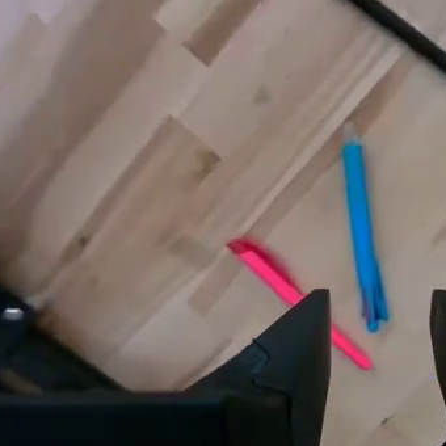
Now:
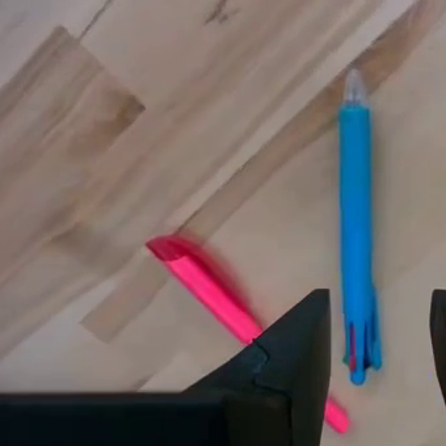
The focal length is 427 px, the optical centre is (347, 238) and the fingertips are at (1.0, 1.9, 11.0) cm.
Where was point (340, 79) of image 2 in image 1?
[340, 128]
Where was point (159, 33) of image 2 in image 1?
[227, 113]
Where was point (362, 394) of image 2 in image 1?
[377, 339]
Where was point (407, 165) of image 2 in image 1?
[390, 179]
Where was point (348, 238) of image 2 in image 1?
[356, 230]
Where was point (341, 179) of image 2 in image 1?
[348, 193]
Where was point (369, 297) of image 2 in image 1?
[374, 270]
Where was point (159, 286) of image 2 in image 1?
[235, 273]
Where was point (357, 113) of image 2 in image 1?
[353, 149]
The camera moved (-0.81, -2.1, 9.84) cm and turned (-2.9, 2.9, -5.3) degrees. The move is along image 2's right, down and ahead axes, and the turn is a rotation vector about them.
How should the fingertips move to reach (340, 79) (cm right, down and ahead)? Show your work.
In image 1: (340, 128)
Lens distortion: small
Without the rotation = (340, 128) rotated by (2.9, -2.9, 5.3) degrees = (329, 103)
Disparity in y = 103 - 79 = 24 px
Pixels from centre = 103 - 238 = -135 px
Depth = (focal length * move down - pixels from centre * move ahead) / disparity = (427 * (-2.1) - (-135) * 9.84) / 24 = (-896.7 - (-1328.4)) / 24 = 431.7 / 24 = 18.0 cm
Right of the camera = (x - centre x) * depth / focal length = (340 - 347) * 18.0 / 427 = -0.3 cm
Down from the camera = (y - centre y) * depth / focal length = (79 - 238) * 18.0 / 427 = -6.7 cm
From the fingertips = (right, down, depth) - fingertips = (-0.3, -6.7, 18.0) - (1.0, 1.9, 11.0) = (-1.3, -8.6, 7.0) cm
Would the fingertips close on that exact spot? no
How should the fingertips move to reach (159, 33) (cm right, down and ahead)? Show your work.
In image 1: (227, 113)
Lens distortion: small
Without the rotation = (227, 113) rotated by (2.9, -2.9, 5.3) degrees = (215, 75)
Disparity in x = 215 - 159 = 56 px
Pixels from centre = 215 - 347 = -132 px
Depth = (focal length * move right - pixels from centre * move ahead) / disparity = (427 * (-0.81) - (-132) * 9.84) / 56 = (-345.87 - (-1298.88)) / 56 = 953.01 / 56 = 17.0 cm
Right of the camera ≈ -7.6 cm
Down from the camera ≈ -8.3 cm
From the fingertips = (right, down, depth) - fingertips = (-7.6, -8.3, 17.0) - (1.0, 1.9, 11.0) = (-8.6, -10.2, 6.0) cm
Would the fingertips close on that exact spot? no
